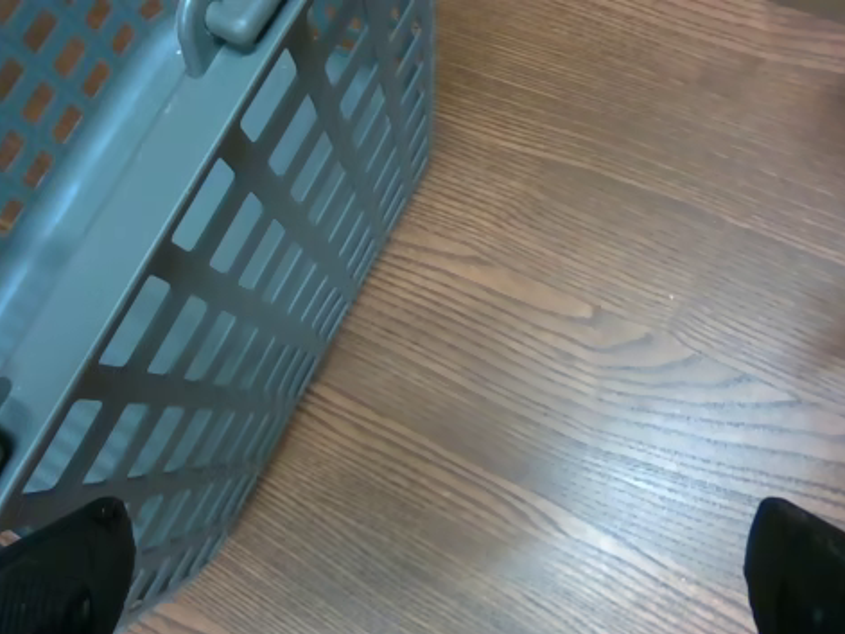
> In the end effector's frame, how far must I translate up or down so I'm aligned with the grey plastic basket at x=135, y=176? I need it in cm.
up: 4.5cm
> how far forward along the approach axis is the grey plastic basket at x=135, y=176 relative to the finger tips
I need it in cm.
~6.0cm
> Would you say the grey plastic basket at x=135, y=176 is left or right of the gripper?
left
